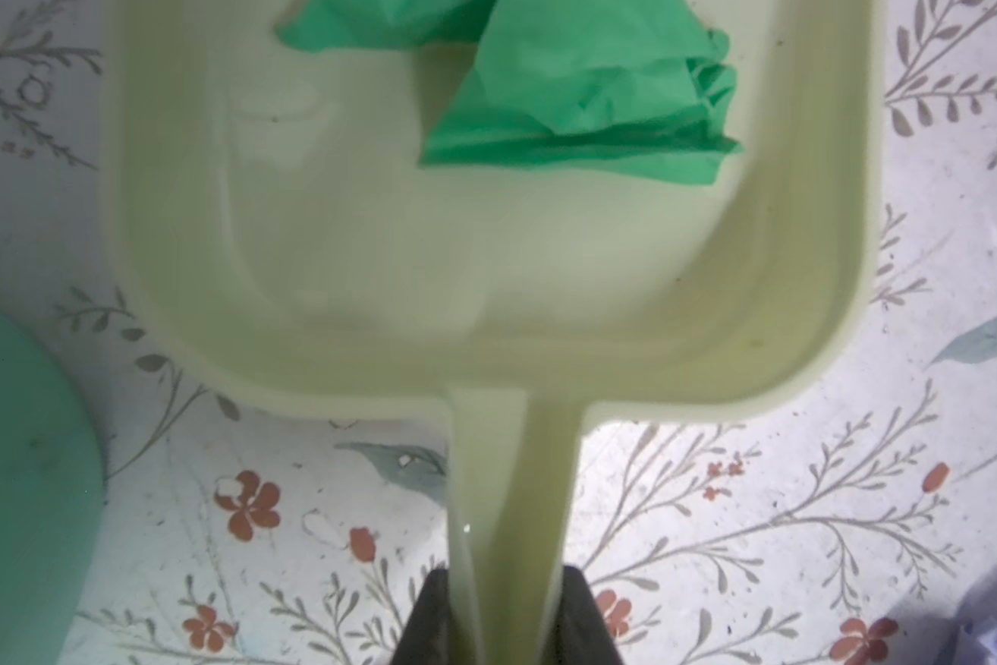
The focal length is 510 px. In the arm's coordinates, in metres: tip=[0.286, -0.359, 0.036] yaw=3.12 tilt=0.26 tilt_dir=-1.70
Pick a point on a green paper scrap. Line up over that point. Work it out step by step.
Green paper scrap: at (599, 82)
Going straight down, the gripper lands at: (498, 600)
Error right in the image ≈ 0.017 m
Error up in the image ≈ 0.086 m
Image right, in the arm's axes = (cos(yaw), sin(yaw)) = (cos(3.12), sin(3.12)) = (-1.000, 0.022)
Image up, in the arm's axes = (-sin(yaw), cos(yaw)) = (-0.022, -1.000)
Move = error right × image right + error up × image up = 0.017 × (-1.000, 0.022) + 0.086 × (-0.022, -1.000) = (-0.019, -0.086) m
New position = tip + move = (0.286, -0.359) + (-0.019, -0.086) = (0.267, -0.445) m
Length of the move = √((-0.019)² + (-0.086)²) = 0.088 m
Lined up to begin with (within 0.02 m)? 0.088 ≥ 0.02, so no
